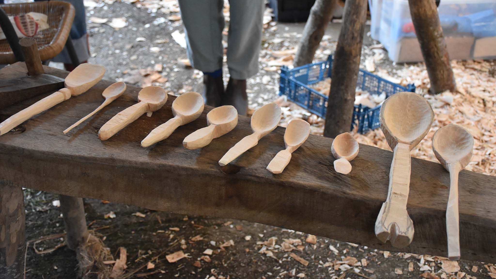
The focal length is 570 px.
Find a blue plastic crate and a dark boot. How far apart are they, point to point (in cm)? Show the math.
Blue plastic crate: pixel (320, 101), depth ≈ 221.0 cm
Dark boot: pixel (236, 95), depth ≈ 200.4 cm
Difference in the image plane ≈ 32.1 cm
Depth difference = 221.0 - 200.4 = 20.6 cm
Total distance = √(difference in the image plane² + depth difference²) = √(32.1² + 20.6²) = 38.1 cm
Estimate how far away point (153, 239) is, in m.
1.709
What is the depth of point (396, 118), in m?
1.203
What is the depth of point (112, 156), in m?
1.169
